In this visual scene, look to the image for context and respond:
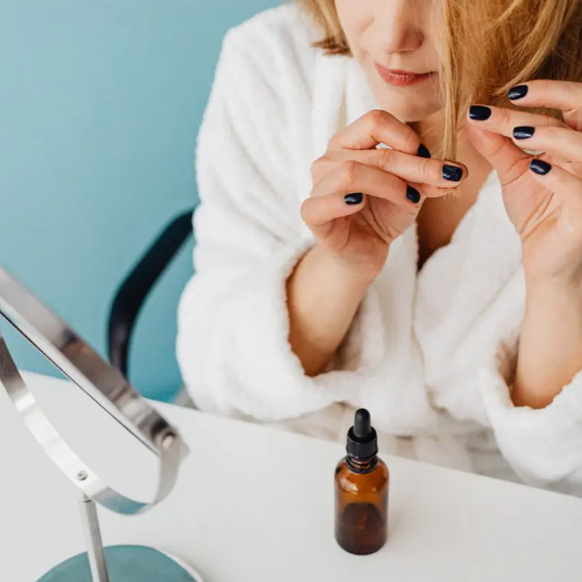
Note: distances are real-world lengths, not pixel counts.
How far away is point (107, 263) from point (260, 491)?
75 centimetres

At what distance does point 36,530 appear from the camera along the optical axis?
21.9 inches

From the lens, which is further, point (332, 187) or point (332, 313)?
point (332, 313)

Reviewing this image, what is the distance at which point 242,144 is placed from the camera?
87cm

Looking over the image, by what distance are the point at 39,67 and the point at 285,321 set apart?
0.63 metres

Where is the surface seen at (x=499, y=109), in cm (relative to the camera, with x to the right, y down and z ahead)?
(17, -15, 54)

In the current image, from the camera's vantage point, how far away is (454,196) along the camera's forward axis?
806 mm

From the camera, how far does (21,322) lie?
29 cm

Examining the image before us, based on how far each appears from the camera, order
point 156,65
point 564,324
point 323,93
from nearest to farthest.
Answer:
point 564,324, point 323,93, point 156,65

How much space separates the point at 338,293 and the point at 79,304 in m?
0.71

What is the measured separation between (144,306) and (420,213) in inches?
24.4

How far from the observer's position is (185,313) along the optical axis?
0.85m

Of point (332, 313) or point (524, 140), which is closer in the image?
point (524, 140)

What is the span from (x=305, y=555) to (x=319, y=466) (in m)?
0.09

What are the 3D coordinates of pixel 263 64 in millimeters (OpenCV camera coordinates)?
(-36, -288, 854)

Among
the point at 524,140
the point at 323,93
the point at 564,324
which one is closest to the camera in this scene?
the point at 524,140

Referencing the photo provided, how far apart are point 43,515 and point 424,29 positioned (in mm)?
529

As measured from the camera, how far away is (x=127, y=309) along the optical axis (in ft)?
2.90

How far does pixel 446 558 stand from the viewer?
1.70ft

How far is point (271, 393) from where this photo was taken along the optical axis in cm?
73

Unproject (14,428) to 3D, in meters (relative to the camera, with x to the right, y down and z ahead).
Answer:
(-0.27, 0.13, 0.65)

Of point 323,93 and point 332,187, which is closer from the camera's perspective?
point 332,187

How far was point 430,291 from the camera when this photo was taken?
0.78 metres
